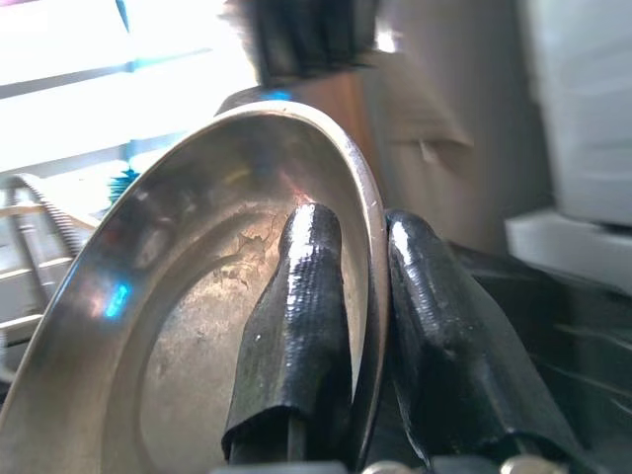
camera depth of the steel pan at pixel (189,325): 7 inches
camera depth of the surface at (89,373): 7 inches
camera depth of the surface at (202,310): 7 inches
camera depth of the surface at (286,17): 11 inches
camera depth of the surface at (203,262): 7 inches
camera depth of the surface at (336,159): 5 inches
